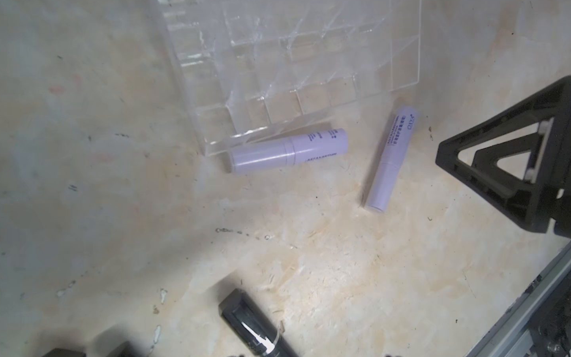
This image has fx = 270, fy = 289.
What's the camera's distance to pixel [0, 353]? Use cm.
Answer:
The camera is separated from pixel [0, 353] by 13.0 cm.
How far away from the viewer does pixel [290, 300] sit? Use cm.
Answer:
The depth of pixel [290, 300] is 17.6 cm.
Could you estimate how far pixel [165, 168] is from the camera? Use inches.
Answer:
Pixel [165, 168] lies at roughly 6.2 in from the camera.
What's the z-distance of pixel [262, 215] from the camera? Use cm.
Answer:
Pixel [262, 215] lies at roughly 17.4 cm from the camera.
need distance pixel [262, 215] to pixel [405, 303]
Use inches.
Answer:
The distance of pixel [262, 215] from pixel [405, 303] is about 5.6 in.
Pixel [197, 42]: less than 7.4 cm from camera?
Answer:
No.
